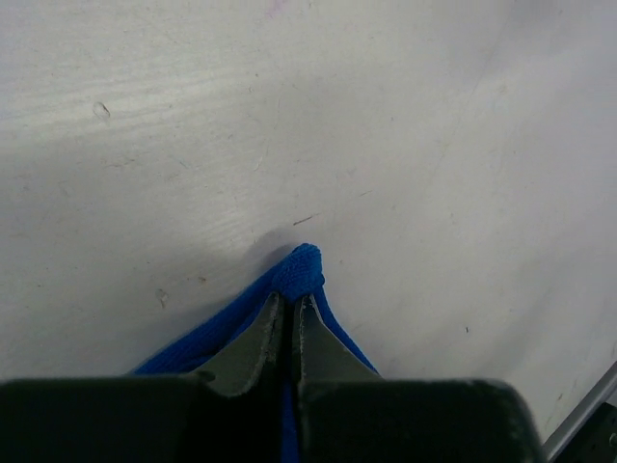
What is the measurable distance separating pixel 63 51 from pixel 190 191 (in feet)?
0.177

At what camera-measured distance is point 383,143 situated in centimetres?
17.6

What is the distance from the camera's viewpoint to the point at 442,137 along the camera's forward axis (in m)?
0.197

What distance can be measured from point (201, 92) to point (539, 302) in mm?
274

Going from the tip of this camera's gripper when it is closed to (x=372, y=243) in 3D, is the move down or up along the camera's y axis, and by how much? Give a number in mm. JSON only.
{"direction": "up", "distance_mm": 20}

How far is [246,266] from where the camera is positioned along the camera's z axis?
14.9cm

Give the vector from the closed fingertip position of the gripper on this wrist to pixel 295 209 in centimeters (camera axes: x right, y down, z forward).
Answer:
(0.0, -3.5, 0.9)

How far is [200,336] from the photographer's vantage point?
0.141m

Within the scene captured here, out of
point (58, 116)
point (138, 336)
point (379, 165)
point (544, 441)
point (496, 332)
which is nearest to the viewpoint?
point (58, 116)

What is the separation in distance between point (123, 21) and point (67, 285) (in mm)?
84

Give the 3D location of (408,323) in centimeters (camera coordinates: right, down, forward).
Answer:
(5.1, 4.9, 20.5)

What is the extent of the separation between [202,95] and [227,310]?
0.080 m

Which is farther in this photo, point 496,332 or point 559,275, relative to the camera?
point 559,275

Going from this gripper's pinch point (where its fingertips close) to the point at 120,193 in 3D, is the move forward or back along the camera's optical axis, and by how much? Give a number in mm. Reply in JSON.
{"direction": "back", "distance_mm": 26}

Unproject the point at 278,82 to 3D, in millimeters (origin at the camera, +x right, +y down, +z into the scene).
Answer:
(-14, -59, 144)

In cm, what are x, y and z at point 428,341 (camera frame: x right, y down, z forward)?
(6.6, 6.2, 21.7)

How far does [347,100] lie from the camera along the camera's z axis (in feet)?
0.531

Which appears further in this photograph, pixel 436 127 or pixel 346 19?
pixel 436 127

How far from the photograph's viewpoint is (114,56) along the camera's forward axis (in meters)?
0.115

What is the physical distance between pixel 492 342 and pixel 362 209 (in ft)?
0.496

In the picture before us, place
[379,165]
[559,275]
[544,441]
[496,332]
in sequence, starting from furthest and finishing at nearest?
[544,441] → [559,275] → [496,332] → [379,165]

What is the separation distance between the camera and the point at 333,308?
175 mm

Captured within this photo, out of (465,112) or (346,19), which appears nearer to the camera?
(346,19)

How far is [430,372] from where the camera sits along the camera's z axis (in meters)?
0.222

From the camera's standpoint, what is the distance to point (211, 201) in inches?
5.43

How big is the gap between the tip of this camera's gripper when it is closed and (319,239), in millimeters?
30

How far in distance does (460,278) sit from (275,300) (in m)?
0.137
